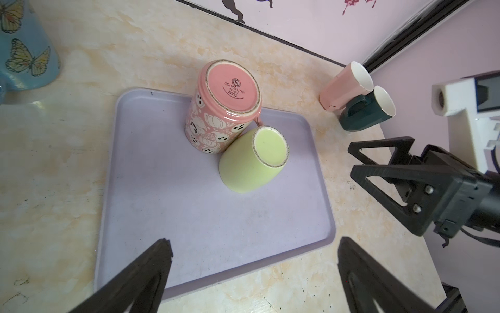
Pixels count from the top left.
> OK, so which way does the pink ghost-patterned mug seen at column 226, row 103 need to be slid to line up with the gripper, left or right in this view?
Right.
> Going sideways, which direction moves the gripper toward the lilac plastic tray seen at column 231, row 233: right or left?
Left.
> Given the fingertips' 270 mm straight-line range, does the pale green ceramic mug seen at column 254, row 159 lie in range? True or false?
True.
> Determine whether a 300 mm forward translation of the gripper moves the fingertips beyond the point level with the pink ghost-patterned mug seen at column 226, row 103. True or false?
True.
> Is 200 mm forward too short, in the sense that the gripper's fingertips would stop short of the lilac plastic tray seen at column 231, row 233? True or false?
False.
